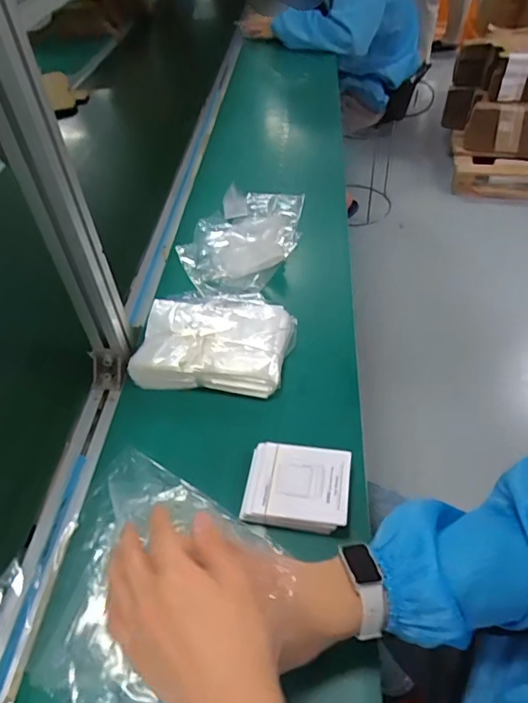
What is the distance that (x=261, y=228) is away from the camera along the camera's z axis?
2.724 ft

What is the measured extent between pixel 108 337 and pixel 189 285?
0.647 ft

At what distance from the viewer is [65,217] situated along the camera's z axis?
0.51m

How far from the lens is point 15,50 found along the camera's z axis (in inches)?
16.00

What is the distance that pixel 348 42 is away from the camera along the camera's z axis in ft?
5.49

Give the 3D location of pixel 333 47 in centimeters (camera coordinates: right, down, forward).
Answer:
(23.2, -100.9, 165.9)

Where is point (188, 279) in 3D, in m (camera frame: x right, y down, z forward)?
(-0.119, -0.115, 0.796)

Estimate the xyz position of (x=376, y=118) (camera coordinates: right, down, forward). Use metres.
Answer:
(0.501, -1.042, 2.236)

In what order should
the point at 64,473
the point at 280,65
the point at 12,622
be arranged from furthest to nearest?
1. the point at 280,65
2. the point at 64,473
3. the point at 12,622

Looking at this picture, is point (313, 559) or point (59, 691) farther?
point (313, 559)

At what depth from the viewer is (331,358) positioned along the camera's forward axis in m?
0.64

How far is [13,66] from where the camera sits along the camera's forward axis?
0.41 m

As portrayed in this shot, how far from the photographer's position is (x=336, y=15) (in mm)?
1522

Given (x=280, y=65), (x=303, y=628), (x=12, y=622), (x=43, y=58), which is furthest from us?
(x=43, y=58)

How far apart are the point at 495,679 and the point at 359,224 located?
2.29m

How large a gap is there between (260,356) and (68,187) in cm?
28.1

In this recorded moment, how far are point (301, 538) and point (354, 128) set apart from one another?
2185 mm

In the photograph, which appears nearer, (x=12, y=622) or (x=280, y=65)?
(x=12, y=622)

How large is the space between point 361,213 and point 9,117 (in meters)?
2.23

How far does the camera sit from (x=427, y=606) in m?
0.36

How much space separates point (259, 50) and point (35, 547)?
5.398 feet

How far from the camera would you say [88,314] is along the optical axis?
0.60 meters

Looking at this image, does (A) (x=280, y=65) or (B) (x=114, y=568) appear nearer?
(B) (x=114, y=568)
